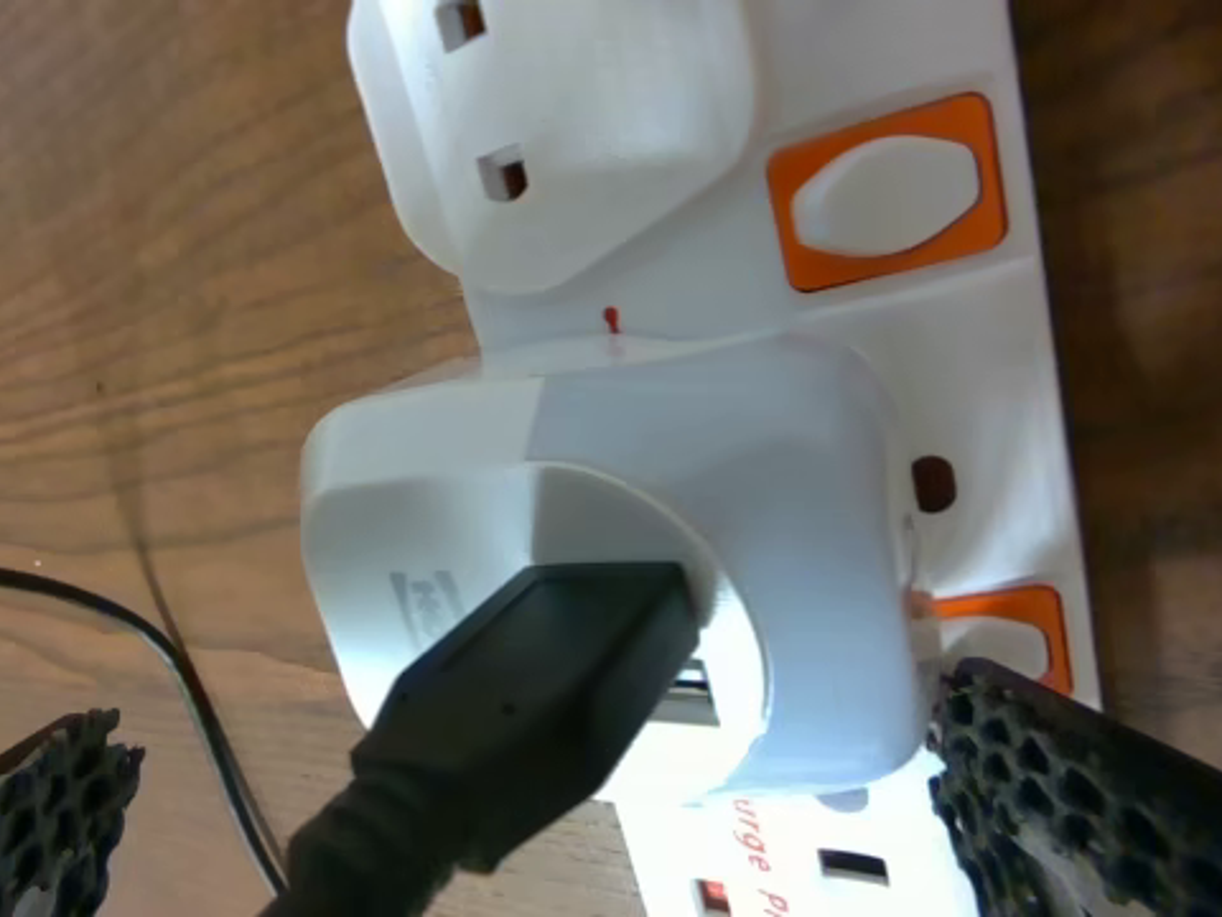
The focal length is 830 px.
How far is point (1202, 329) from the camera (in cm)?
9.3
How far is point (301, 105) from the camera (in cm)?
14.7
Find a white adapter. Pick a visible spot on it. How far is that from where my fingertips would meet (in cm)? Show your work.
Where the fingertips would meet: pixel (494, 758), depth ≈ 9.5 cm
White adapter: pixel (711, 179), depth ≈ 8.7 cm
Ahead = object depth - fingertip depth = 8.7 - 9.5 = -0.8 cm
Right of the fingertips ≈ 2.3 cm
Down from the fingertips ≈ -6.4 cm
Distance = sqrt(ahead^2 + right^2 + down^2) = sqrt((-0.8)^2 + 2.3^2 + (-6.4)^2) = 6.8 cm
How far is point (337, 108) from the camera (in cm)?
14.3
